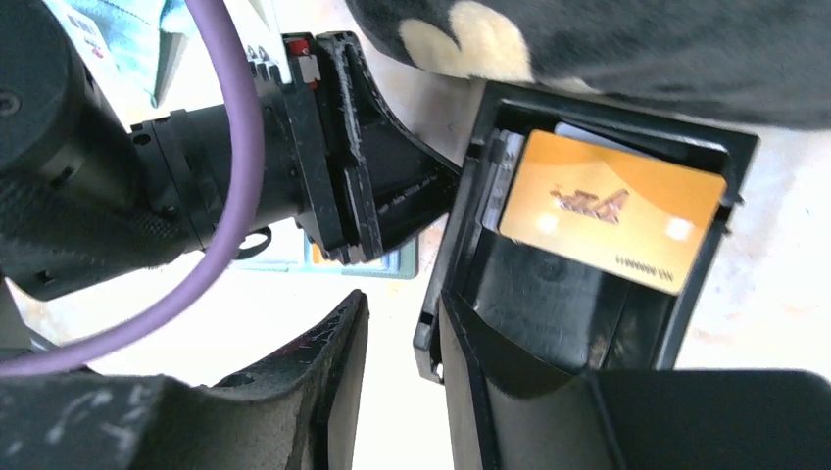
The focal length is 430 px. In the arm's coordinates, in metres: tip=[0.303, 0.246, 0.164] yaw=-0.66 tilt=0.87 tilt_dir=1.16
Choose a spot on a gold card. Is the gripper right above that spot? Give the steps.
Gold card: at (610, 208)
Spot straight below the gripper: (445, 273)
Error right in the image ≈ 0.078 m
Error up in the image ≈ 0.034 m
Image right, in the arm's axes = (cos(yaw), sin(yaw)) = (cos(-0.66), sin(-0.66)) = (0.790, -0.613)
Image up, in the arm's axes = (-sin(yaw), cos(yaw)) = (0.613, 0.790)
Move = error right × image right + error up × image up = 0.078 × (0.790, -0.613) + 0.034 × (0.613, 0.790) = (0.082, -0.021) m
Goal = tip + move = (0.303, 0.246) + (0.082, -0.021) = (0.385, 0.225) m
Length of the move = √(0.082² + (-0.021)²) = 0.085 m
Lined up (within 0.02 m)? 0.085 ≥ 0.02, so no
